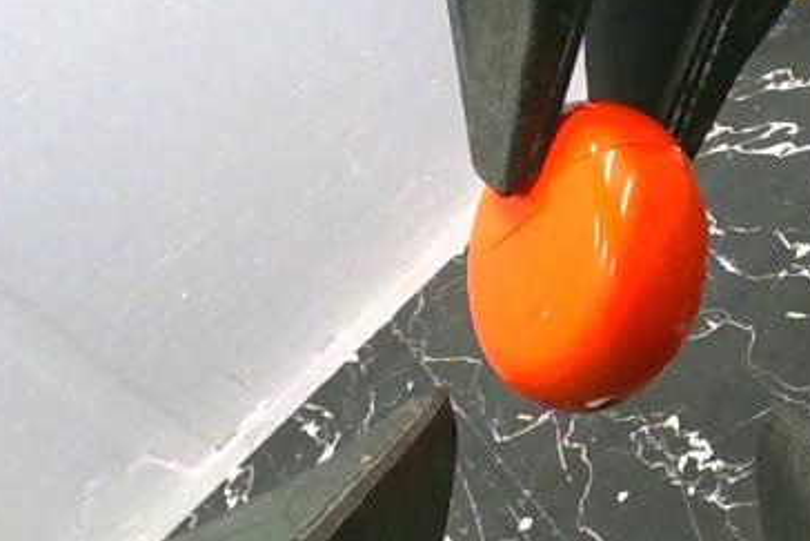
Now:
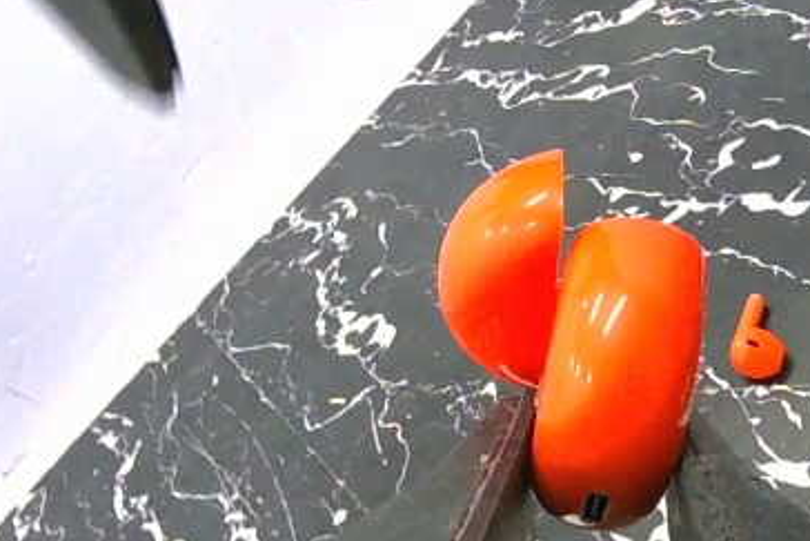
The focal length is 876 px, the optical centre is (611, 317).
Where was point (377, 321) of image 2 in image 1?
hidden
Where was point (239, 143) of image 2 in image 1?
[442, 169]
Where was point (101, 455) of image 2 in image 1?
[303, 441]
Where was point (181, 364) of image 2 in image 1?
[378, 366]
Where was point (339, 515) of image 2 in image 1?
[524, 522]
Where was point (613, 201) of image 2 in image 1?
[798, 256]
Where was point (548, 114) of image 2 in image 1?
[736, 166]
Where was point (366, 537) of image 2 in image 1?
on the gripper
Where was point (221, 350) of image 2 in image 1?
[415, 358]
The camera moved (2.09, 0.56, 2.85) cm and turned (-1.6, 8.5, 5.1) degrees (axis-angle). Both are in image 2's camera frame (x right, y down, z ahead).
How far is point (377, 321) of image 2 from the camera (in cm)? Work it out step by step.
Match in image 1: hidden, so can't triangulate
Depth by eye ~ 40.4 cm
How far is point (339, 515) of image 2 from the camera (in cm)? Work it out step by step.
Match in image 1: (524, 522)
Lens distortion: small
Without the rotation = (524, 522) rotated by (1.6, -8.5, -5.1) degrees = (409, 514)
Shift in x = 409 - 339 = 70 px
Pixels from centre = 409 - 611 = -202 px
Depth = (focal length * move right - pixels from centre * move ahead) / shift = (876 * 2.09 - (-202) * 2.85) / 70 = (1830.84 - (-575.7)) / 70 = 2406.54 / 70 = 34.4 cm
